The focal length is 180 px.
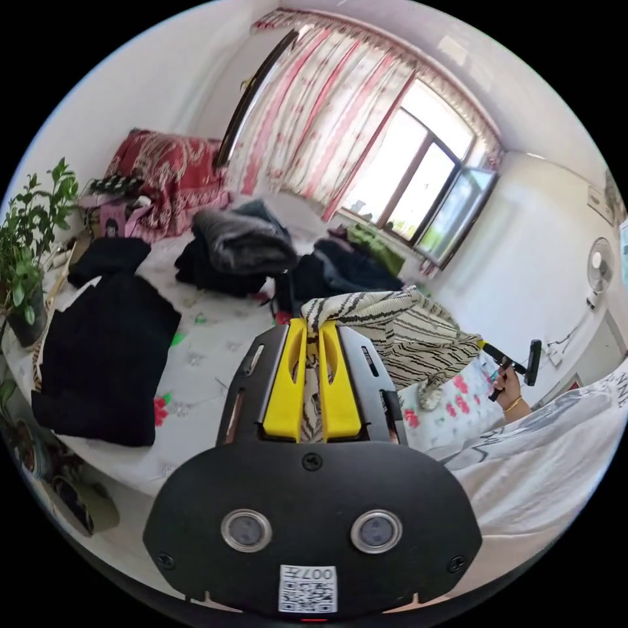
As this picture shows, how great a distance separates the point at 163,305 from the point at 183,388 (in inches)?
9.27

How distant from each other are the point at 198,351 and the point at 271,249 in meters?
0.400

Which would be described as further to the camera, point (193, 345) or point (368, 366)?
point (193, 345)

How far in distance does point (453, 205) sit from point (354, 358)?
106.26 inches

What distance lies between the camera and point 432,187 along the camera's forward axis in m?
1.621

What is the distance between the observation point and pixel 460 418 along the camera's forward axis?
67.0cm

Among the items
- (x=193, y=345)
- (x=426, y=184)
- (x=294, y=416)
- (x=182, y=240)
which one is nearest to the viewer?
(x=294, y=416)

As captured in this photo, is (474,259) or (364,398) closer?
(364,398)

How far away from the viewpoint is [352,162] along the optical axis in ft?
4.197

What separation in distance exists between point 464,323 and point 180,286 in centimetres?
255.5

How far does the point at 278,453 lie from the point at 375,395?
4.5 cm

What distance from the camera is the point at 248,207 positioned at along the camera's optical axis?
593 millimetres

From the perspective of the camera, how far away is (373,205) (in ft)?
6.083

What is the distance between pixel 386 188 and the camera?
170.9 centimetres

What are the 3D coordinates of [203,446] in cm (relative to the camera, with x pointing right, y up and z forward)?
(-22.9, -25.6, 27.7)

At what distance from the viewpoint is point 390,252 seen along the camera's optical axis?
0.632 metres

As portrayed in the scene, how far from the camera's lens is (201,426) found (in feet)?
1.004

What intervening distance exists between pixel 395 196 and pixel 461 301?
1.477 m

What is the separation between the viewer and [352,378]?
8.0 centimetres

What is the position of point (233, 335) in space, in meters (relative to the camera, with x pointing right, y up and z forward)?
(-0.255, -0.047, 0.528)

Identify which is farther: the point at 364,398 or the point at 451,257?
the point at 451,257

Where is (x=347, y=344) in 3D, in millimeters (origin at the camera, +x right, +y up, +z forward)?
(17, -13, 99)

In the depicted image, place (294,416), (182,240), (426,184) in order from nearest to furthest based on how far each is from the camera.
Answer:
(294,416) < (182,240) < (426,184)
